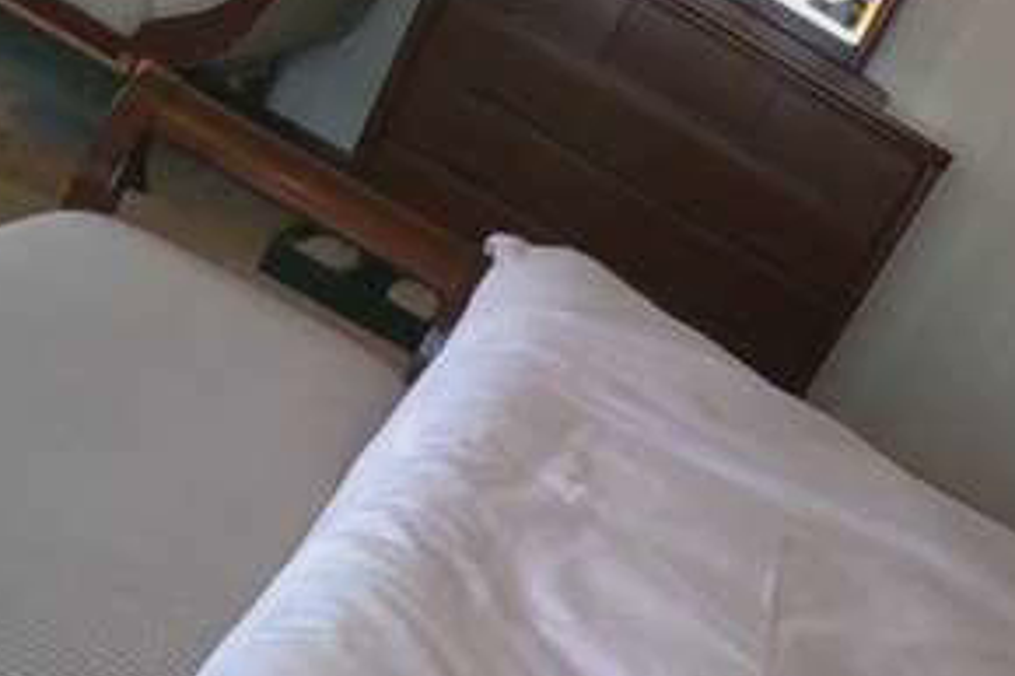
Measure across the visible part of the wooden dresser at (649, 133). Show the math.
Physical size ≈ 115.0 cm
Edges: (413, 21), (887, 247)
Size in the image = √((887 - 413)² + (247 - 21)²) = 525 px
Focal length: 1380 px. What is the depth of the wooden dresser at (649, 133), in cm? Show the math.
Distance from the camera = focal length · physical size / size in the image = 1380 · 115.0 / 525 = 302.3 cm
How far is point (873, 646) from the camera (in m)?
1.150
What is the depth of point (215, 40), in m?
2.773
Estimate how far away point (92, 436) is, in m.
1.181
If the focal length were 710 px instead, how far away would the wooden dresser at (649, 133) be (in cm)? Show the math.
Distance from the camera = focal length · physical size / size in the image = 710 · 115.0 / 525 = 155.5 cm
